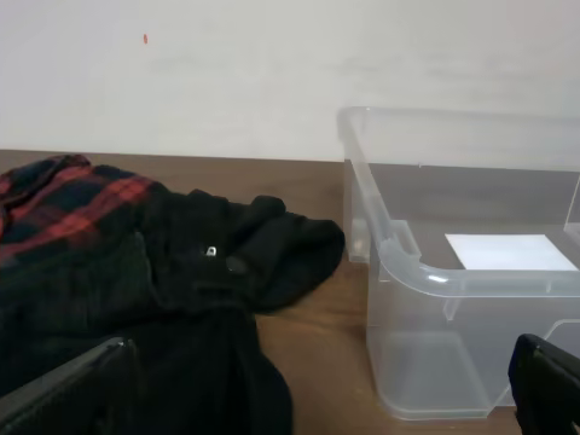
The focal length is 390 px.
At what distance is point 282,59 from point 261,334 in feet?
1.261

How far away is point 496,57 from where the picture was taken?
0.542 m

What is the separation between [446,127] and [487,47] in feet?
0.725

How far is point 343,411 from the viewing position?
0.851 ft

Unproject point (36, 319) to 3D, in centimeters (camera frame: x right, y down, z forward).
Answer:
(-16.0, 6.5, 25.8)

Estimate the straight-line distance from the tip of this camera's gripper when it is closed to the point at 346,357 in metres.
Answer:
0.219

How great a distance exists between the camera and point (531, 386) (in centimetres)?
7.8

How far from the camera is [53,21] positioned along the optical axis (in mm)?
519

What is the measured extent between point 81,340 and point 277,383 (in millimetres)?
125

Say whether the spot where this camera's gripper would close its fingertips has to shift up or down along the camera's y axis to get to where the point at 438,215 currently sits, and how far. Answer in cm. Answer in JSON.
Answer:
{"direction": "up", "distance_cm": 3.6}

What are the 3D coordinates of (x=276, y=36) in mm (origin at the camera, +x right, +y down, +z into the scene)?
(-18, -242, 527)

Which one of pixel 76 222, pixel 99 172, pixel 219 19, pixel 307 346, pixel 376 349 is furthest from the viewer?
pixel 219 19

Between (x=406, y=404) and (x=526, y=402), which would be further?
(x=406, y=404)

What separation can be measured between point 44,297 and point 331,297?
0.218m

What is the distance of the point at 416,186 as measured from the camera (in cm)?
44.3

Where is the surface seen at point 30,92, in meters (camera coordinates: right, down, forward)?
(-0.359, -0.174, 0.566)

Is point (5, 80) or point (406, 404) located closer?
point (406, 404)

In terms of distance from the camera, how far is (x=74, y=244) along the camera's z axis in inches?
13.96

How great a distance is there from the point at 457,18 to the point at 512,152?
8.62 inches

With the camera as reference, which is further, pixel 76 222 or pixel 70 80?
pixel 70 80

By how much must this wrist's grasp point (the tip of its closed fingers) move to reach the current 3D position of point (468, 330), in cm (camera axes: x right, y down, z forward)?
(8.9, 2.6, 10.5)

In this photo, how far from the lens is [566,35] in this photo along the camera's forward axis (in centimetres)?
52.9

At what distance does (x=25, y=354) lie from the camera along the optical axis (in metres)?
0.246

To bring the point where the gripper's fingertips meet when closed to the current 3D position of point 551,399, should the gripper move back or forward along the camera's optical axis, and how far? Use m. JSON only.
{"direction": "back", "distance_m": 0.024}

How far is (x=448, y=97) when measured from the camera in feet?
1.872

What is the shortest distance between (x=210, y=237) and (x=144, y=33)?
1.139 feet

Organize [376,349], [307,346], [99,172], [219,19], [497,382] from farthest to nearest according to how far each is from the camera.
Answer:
[219,19]
[99,172]
[307,346]
[376,349]
[497,382]
